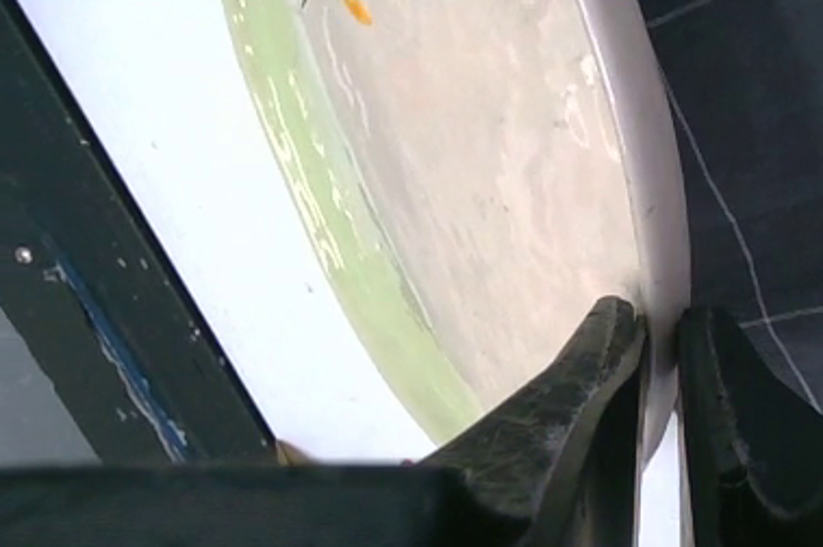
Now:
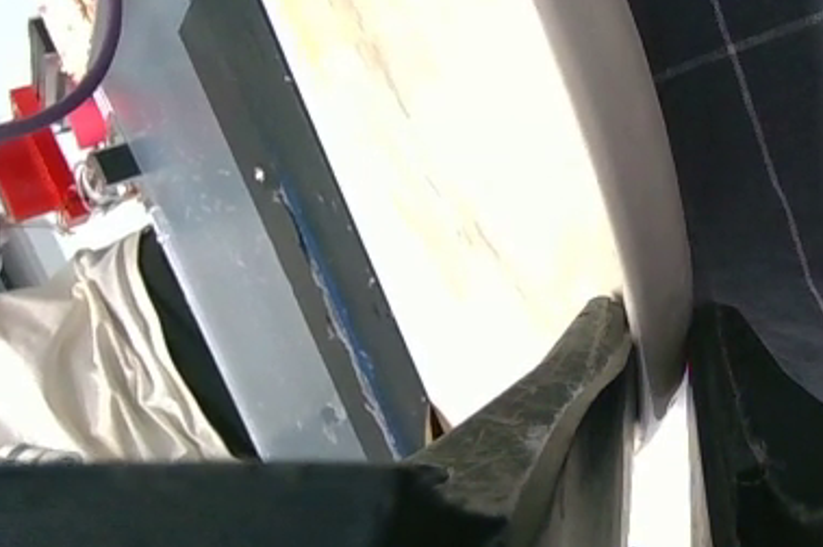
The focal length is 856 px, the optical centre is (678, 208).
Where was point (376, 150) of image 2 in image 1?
[235, 186]
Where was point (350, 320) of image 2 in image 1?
[154, 389]
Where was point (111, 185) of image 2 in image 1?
out of view
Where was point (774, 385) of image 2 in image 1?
on the gripper
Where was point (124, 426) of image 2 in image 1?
out of view
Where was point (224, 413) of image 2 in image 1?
out of view
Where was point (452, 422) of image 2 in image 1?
[309, 449]
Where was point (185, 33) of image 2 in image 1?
out of view
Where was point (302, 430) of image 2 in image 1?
out of view
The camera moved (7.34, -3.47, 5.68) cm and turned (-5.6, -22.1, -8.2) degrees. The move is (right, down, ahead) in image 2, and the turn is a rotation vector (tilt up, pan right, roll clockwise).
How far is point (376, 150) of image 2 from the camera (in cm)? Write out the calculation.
Match in image 1: (235, 186)
Lens distortion: small
With the camera's turn undone = (235, 186) rotated by (5.6, 22.1, 8.2) degrees = (608, 73)
Disparity in x = 608 - 376 = 232 px
Pixels from centre = 608 - 678 = -70 px
Depth = (focal length × move right - pixels from centre × move ahead) / disparity = (856 × 7.34 - (-70) × 5.68) / 232 = (6283.04 - (-397.6)) / 232 = 6680.64 / 232 = 28.8 cm
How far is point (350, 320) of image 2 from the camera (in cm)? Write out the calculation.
Match in image 1: (154, 389)
Lens distortion: small
With the camera's turn undone = (154, 389) rotated by (5.6, 22.1, 8.2) degrees = (528, 240)
Disparity in x = 528 - 350 = 178 px
Pixels from centre = 528 - 678 = -150 px
Depth = (focal length × move right - pixels from centre × move ahead) / disparity = (856 × 7.34 - (-150) × 5.68) / 178 = (6283.04 - (-852)) / 178 = 7135.04 / 178 = 40.1 cm
